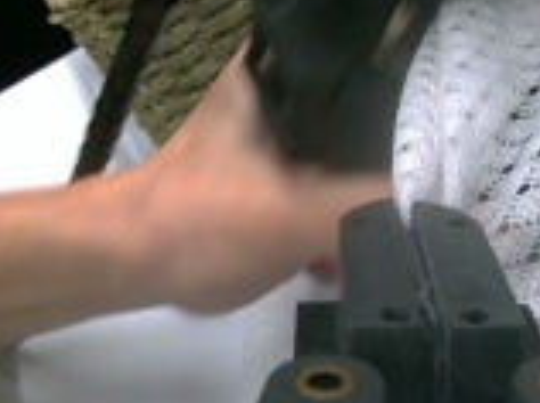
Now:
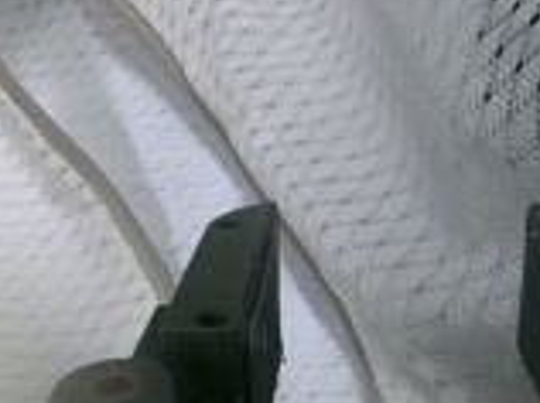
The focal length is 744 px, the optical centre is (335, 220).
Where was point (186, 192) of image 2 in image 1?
out of view
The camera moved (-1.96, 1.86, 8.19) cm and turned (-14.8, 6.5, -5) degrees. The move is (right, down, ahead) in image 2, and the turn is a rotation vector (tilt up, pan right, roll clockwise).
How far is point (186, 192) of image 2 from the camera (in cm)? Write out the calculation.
In image 1: out of view, so can't triangulate
Depth ≈ 18.6 cm
